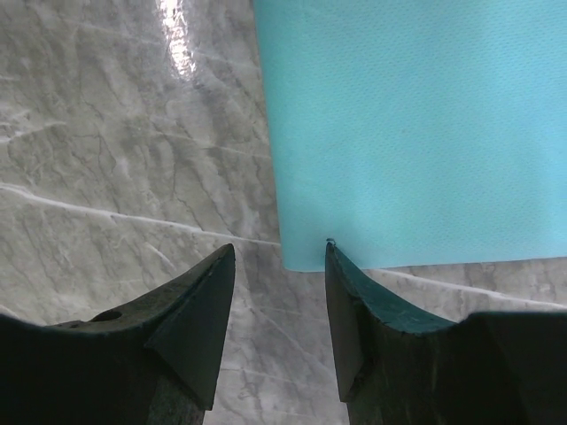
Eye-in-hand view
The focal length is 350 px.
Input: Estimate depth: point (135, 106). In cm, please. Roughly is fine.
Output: 15 cm.
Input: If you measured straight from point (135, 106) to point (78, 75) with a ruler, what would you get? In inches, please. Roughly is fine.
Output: 1 in.
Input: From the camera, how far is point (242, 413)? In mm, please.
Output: 193 mm.
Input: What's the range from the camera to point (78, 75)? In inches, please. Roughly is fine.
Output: 6 in.
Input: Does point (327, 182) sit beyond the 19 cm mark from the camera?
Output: No.
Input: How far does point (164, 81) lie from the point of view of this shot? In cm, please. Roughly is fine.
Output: 14 cm.
